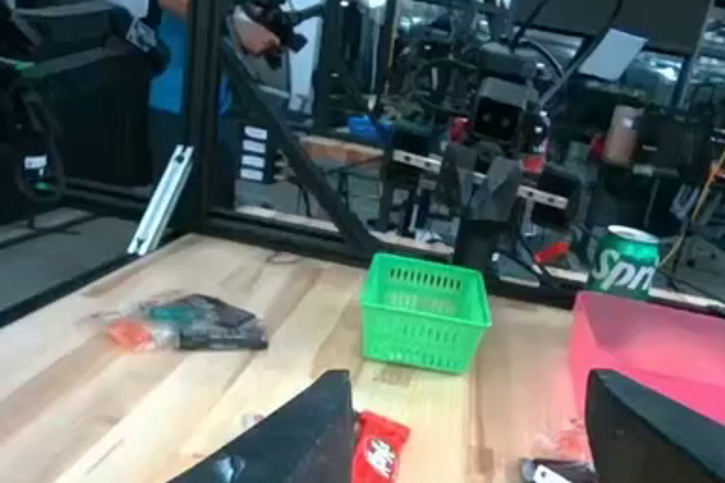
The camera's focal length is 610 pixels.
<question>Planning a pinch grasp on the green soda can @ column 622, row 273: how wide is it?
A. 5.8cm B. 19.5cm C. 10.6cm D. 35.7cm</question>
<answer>A</answer>
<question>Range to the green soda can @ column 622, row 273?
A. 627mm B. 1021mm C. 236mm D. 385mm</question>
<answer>A</answer>
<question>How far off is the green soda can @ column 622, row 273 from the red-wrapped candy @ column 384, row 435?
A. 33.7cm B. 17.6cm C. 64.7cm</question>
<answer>A</answer>
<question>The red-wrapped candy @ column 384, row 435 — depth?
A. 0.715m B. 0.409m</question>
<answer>B</answer>
